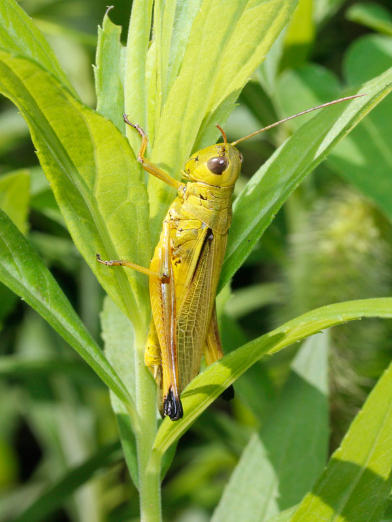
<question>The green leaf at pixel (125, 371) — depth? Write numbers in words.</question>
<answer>nine centimetres</answer>
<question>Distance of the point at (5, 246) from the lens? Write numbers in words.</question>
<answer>eight centimetres</answer>
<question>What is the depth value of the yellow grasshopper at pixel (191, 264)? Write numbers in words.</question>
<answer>ten centimetres</answer>
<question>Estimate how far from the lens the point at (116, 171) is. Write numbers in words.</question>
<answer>eight centimetres</answer>
